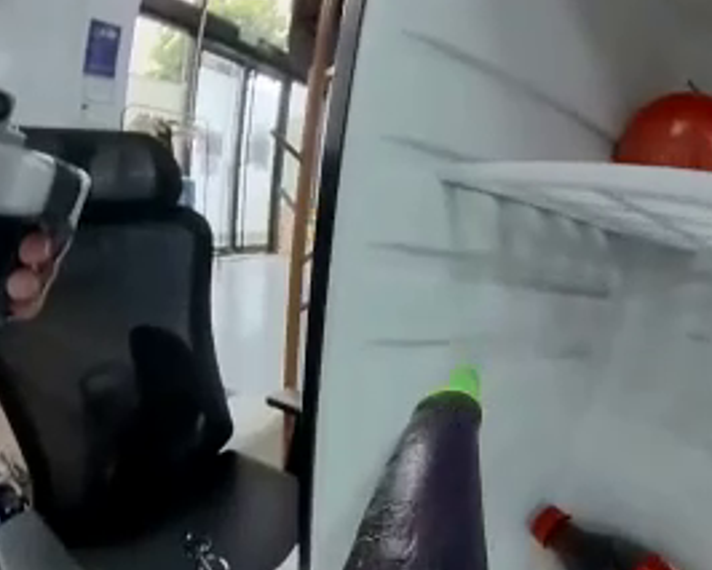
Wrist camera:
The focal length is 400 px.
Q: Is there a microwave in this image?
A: No
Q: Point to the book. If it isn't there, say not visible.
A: not visible
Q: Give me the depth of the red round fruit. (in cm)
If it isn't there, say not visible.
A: 15.6
